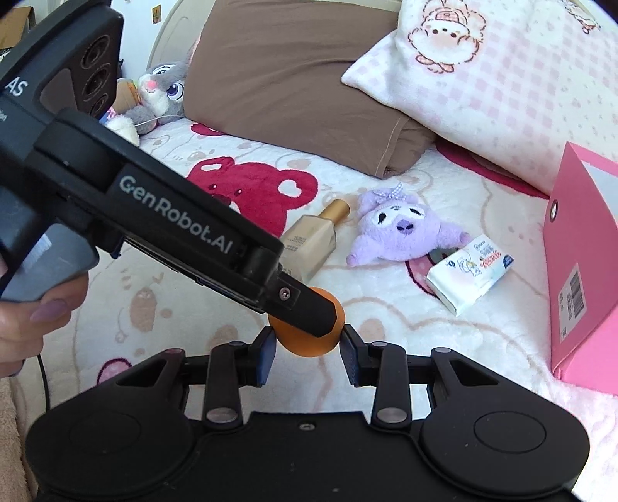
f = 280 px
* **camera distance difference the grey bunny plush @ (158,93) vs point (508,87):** 35.6 centimetres
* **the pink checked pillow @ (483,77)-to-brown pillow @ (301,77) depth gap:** 15.1 centimetres
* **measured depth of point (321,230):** 25.7 centimetres
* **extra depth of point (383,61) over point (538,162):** 6.3 centimetres
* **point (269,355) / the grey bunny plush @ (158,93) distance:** 80.3 centimetres
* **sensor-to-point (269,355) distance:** 11.2 centimetres
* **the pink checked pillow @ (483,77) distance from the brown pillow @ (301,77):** 28.3 centimetres
